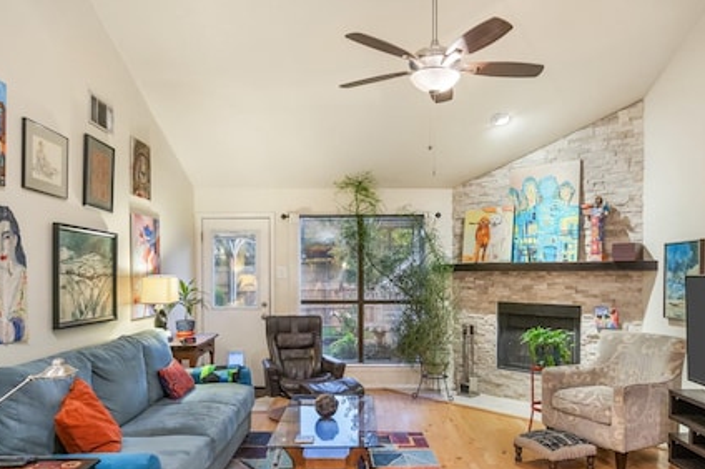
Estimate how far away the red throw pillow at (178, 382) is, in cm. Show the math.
Endpoints: (164, 367), (186, 396)
Real size ≈ 27.6 cm
Apparent size = √((186 − 164)² + (396 − 367)²) = 36 px
Focal length ≈ 500 px
Depth = focal length × real size / apparent size = 500 × 27.6 / 36 = 383.3 cm
